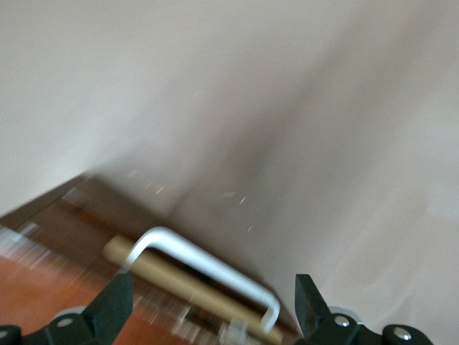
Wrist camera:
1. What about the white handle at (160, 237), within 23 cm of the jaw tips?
yes
